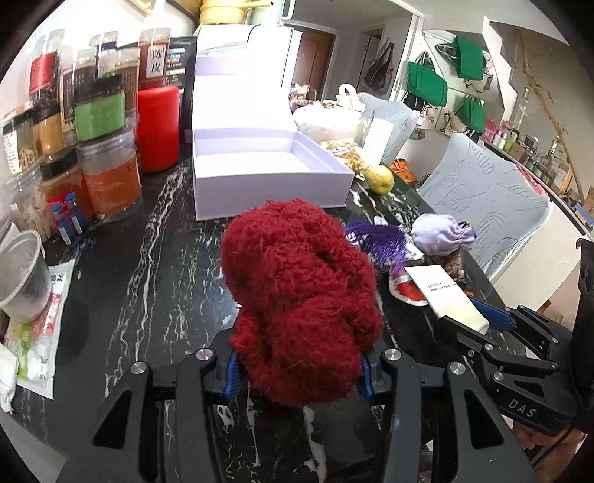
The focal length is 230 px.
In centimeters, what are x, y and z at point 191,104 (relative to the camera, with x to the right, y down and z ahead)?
(-23.0, -32.5, 38.8)

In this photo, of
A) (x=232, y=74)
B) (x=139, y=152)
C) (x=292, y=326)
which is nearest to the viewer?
(x=292, y=326)

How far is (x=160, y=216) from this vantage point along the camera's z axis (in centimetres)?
25.5

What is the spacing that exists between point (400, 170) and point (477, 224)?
66.56 inches

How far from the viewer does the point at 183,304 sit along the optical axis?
0.179 metres

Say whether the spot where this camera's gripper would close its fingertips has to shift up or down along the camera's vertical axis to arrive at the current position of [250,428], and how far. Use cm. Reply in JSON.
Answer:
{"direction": "down", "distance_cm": 8.6}

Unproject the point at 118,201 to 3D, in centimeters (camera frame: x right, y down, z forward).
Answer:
(-22.4, -6.4, 22.0)

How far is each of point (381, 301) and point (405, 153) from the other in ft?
7.682

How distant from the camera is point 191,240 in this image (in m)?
0.236

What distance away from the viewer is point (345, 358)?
65 mm

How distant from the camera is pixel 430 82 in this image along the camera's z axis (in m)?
1.299

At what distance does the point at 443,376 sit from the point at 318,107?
1.928 feet

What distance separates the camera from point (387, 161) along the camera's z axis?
74.8 cm

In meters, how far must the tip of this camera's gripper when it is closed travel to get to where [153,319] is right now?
0.126

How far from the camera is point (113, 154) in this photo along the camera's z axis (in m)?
0.183

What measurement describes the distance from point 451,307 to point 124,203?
0.371 m

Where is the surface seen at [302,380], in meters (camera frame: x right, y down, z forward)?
(0.002, 0.043, 0.067)

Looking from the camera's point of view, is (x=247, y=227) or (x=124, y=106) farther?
(x=124, y=106)

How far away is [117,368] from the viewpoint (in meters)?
0.119

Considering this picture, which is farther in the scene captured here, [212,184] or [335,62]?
[335,62]

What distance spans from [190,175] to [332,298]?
14.31 inches

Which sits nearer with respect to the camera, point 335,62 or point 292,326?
point 292,326

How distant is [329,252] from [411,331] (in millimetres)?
181

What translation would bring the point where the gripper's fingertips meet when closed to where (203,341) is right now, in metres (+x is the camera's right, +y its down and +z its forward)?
(-0.072, 0.036, 0.029)

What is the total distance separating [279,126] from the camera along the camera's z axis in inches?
17.05

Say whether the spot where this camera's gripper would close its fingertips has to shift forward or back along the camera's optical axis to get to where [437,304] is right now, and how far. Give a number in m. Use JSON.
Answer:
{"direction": "forward", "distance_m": 0.019}

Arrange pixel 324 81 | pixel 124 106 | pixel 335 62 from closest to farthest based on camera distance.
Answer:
pixel 124 106 < pixel 335 62 < pixel 324 81
